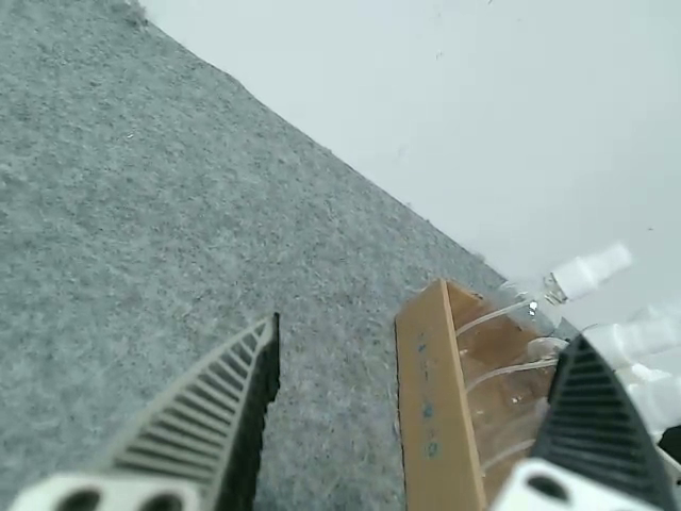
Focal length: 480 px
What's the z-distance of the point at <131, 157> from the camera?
Seen from the camera, the point at <131, 157> lies at a depth of 325 mm.
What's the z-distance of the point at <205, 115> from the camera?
Seen from the camera, the point at <205, 115> lies at a depth of 403 mm.
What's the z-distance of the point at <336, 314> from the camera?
Seen from the camera, the point at <336, 314> lies at a depth of 350 mm.
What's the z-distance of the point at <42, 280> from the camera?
Seen from the camera, the point at <42, 280> lies at a depth of 236 mm.
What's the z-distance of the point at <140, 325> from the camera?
Seen from the camera, the point at <140, 325> lies at a depth of 251 mm.
